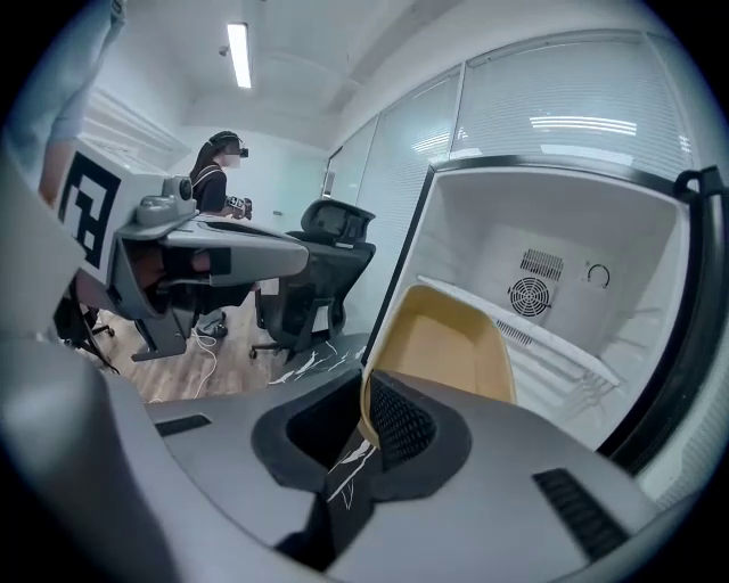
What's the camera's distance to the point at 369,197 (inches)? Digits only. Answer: 59.3
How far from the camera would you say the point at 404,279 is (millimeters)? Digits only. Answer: 336
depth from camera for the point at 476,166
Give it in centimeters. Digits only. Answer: 21.1
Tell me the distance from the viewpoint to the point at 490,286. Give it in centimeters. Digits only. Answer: 36.6
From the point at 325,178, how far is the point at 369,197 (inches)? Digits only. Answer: 95.3
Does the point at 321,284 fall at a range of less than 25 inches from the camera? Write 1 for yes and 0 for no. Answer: 0
